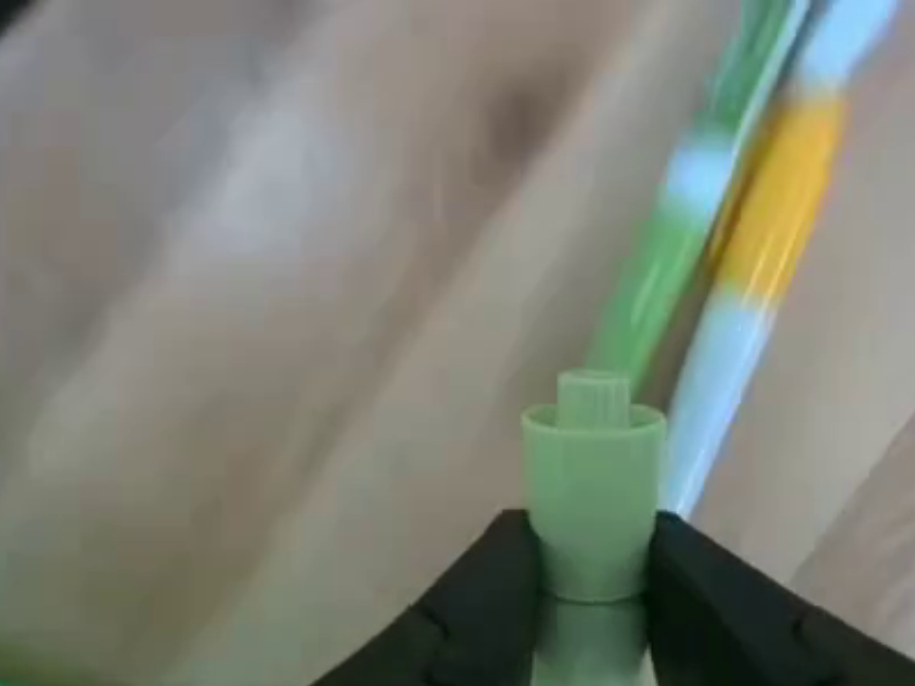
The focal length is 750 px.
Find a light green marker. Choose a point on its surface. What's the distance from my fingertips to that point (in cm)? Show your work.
Where the fingertips would meet: at (594, 550), depth ≈ 11.0 cm
Light green marker: at (661, 264), depth ≈ 12.6 cm
Ahead = object depth − fingertip depth = 12.6 − 11.0 = 1.6 cm
Right of the fingertips ≈ 1.3 cm
Down from the fingertips ≈ -4.6 cm
Straight-line distance = √(ahead² + right² + down²) = √(1.6² + 1.3² + (-4.6)²) = 5.0 cm
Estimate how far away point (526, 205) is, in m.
0.132
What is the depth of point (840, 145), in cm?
13.7
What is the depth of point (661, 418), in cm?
9.3
